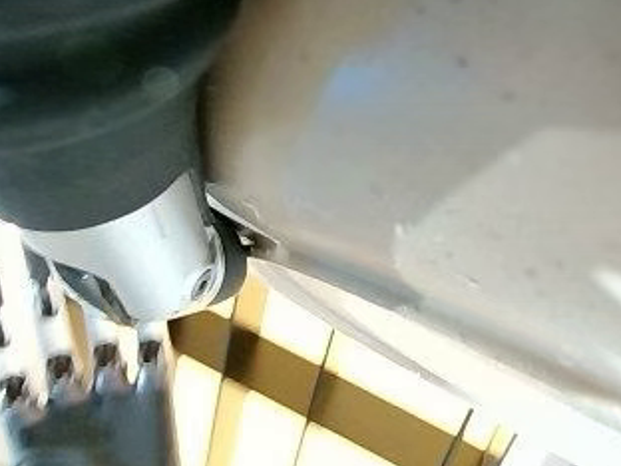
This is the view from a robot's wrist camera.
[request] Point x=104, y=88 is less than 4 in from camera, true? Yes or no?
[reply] yes
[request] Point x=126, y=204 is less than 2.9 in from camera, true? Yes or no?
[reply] no
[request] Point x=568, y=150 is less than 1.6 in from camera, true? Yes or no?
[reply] no
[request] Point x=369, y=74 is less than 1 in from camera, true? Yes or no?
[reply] no
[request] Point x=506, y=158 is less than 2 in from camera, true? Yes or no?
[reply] no
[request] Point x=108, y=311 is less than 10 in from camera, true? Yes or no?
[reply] yes
